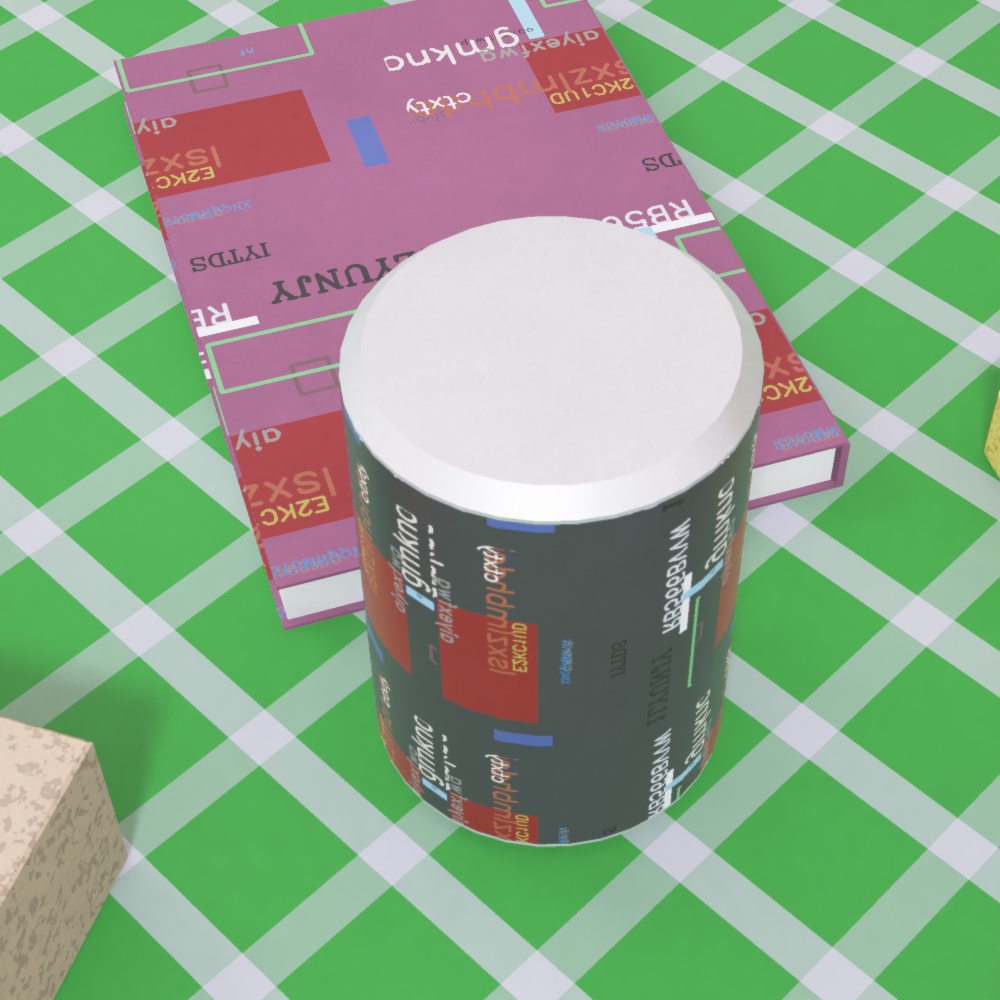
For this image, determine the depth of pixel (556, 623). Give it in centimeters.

about 33.7 centimeters

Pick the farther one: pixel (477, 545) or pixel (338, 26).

pixel (338, 26)

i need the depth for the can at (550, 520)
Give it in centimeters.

about 31.6 centimeters

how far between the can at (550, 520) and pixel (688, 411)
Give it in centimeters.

about 3.1 centimeters

